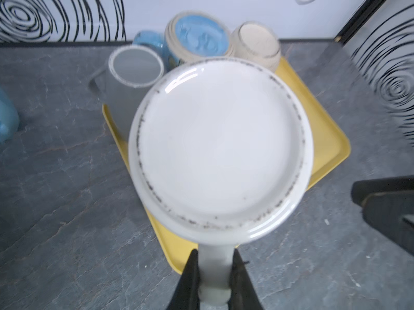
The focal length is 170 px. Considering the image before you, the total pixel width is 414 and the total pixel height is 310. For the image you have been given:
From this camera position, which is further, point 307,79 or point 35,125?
point 307,79

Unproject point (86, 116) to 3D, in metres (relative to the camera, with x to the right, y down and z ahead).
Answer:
(-0.175, -0.052, 0.262)

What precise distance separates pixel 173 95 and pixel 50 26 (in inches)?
15.18

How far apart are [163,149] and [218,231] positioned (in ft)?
0.12

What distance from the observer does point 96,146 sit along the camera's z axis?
0.816ft

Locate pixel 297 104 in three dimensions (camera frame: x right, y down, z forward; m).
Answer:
(0.039, -0.020, 0.073)

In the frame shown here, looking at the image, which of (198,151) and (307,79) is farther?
(307,79)

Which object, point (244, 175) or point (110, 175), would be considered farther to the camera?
point (110, 175)

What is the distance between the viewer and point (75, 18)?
31.2 cm

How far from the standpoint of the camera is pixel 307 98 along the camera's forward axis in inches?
14.43

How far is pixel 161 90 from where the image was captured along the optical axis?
7.7cm

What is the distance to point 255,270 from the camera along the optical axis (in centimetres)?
22.8

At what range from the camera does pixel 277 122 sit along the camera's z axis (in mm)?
73

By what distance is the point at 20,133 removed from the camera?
23.6 centimetres

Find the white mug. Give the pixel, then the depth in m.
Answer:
(220, 149), 0.071 m

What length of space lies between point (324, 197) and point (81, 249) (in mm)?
360

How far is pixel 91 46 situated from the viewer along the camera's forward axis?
12.23 inches

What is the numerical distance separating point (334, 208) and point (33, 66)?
0.53m
